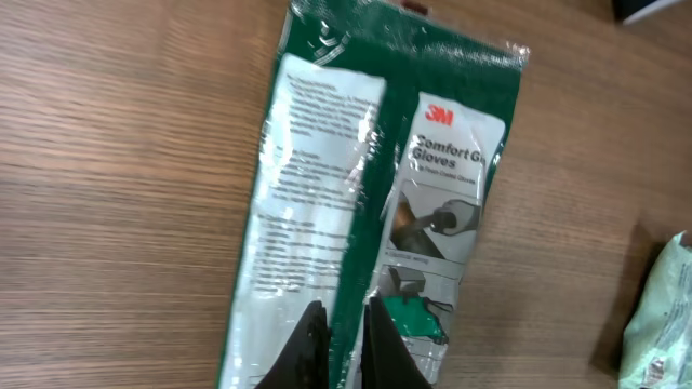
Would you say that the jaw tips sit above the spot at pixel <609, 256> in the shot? no
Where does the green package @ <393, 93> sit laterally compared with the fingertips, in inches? right by 0.9
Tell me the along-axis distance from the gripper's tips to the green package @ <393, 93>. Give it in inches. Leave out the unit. 4.5
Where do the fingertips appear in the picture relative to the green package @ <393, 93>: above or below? below
